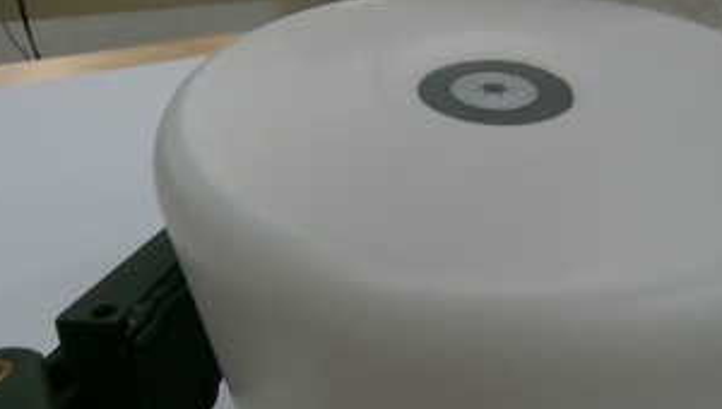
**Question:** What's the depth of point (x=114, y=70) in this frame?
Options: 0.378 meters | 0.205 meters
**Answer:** 0.378 meters

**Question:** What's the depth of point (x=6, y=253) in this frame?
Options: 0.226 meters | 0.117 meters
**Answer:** 0.226 meters

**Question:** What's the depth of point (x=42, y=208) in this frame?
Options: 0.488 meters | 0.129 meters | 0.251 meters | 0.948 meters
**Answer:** 0.251 meters

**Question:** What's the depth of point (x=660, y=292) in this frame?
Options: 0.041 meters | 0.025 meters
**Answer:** 0.041 meters

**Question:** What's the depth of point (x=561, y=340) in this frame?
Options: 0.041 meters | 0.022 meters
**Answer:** 0.041 meters

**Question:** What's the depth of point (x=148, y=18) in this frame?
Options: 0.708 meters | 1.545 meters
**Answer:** 1.545 meters

